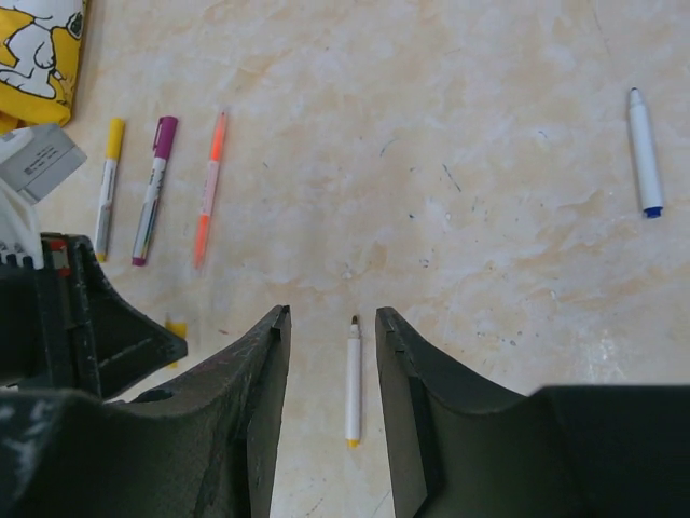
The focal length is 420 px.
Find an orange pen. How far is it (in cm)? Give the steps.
Position in the image: (219, 134)
Edge pixels: (196, 268), (222, 110)
Size in pixels = √((222 - 196)² + (268 - 110)²) = 160 px
True size ≈ 14.2 cm
Distance = focal length · true size / size in pixels = 420 · 14.2 / 160 = 37.3 cm
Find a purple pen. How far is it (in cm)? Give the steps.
Position in the image: (166, 128)
Edge pixels: (135, 264), (169, 117)
Size in pixels = √((169 - 135)² + (264 - 117)²) = 151 px
True size ≈ 13.7 cm
Distance = focal length · true size / size in pixels = 420 · 13.7 / 151 = 38.1 cm
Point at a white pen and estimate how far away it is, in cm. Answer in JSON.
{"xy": [640, 128], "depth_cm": 25.9}
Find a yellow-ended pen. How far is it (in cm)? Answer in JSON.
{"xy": [115, 123], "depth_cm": 40.6}
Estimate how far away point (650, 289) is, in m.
0.247
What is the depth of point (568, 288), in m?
0.262
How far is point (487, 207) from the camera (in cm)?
28.7
